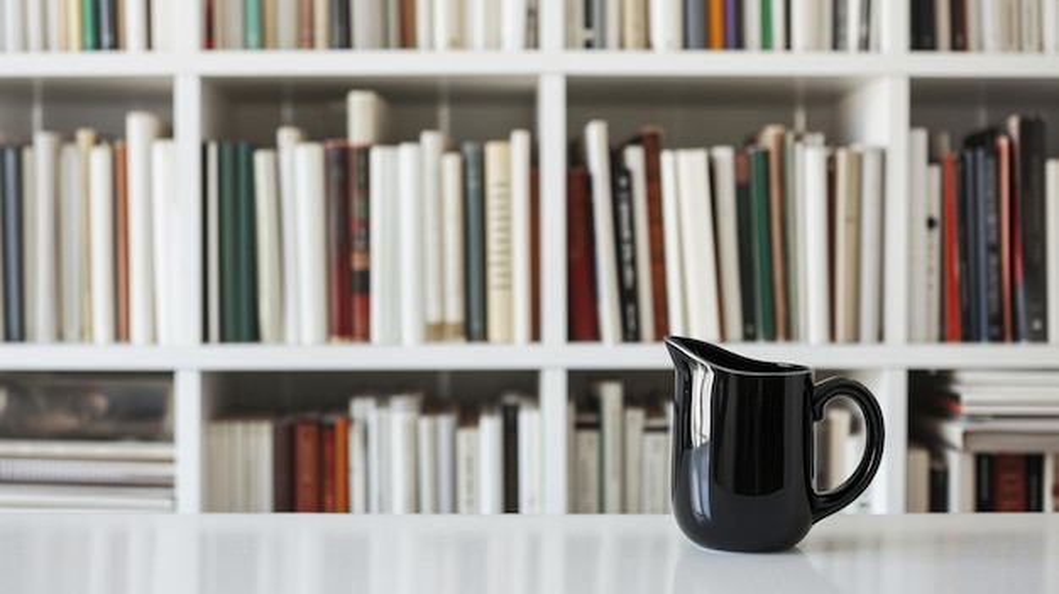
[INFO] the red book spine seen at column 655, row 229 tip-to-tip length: 23 cm.
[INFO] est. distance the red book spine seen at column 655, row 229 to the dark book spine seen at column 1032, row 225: 41 cm.
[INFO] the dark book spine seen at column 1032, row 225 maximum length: 24 cm.
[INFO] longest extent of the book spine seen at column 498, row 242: 22 cm.
